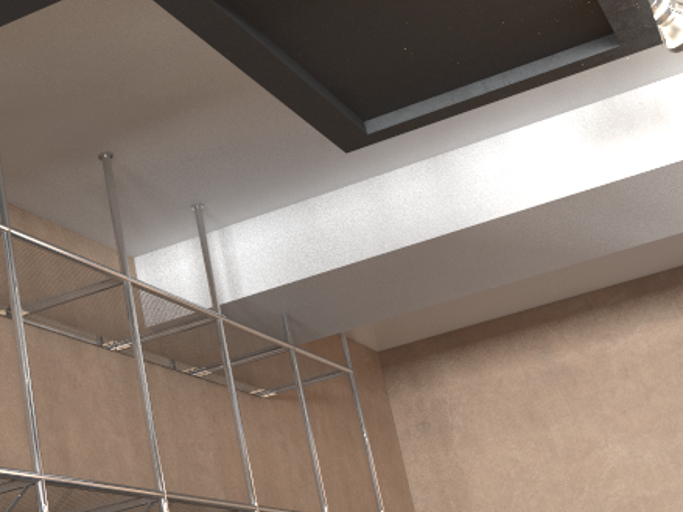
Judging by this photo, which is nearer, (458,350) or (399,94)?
(399,94)

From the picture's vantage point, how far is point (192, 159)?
3849 mm

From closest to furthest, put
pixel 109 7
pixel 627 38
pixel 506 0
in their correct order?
pixel 506 0, pixel 627 38, pixel 109 7

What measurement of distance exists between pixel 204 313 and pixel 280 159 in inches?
19.6

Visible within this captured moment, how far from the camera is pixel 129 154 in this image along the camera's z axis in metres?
3.72

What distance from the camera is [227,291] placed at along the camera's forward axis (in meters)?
4.38

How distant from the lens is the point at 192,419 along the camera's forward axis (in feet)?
15.1

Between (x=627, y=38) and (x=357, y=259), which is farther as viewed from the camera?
(x=357, y=259)

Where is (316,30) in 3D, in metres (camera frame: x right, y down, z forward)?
(-0.04, -0.34, 2.08)

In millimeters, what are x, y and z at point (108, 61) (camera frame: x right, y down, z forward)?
(-544, -456, 3182)

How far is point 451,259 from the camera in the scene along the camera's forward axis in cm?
443

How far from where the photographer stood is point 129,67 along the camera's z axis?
3.24m

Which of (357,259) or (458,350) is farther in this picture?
(458,350)

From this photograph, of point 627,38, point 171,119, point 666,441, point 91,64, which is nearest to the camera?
point 627,38

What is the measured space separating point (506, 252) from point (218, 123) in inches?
48.6

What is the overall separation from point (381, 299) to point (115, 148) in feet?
4.45

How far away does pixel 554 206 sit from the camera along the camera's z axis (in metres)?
4.13

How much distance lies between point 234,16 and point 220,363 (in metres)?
2.82

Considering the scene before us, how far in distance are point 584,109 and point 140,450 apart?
1.65m

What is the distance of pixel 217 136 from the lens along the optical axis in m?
3.73

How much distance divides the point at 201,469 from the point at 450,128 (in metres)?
1.41

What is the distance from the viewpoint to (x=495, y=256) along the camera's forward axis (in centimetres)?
450

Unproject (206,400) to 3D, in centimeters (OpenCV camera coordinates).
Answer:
(-47, 50, 474)
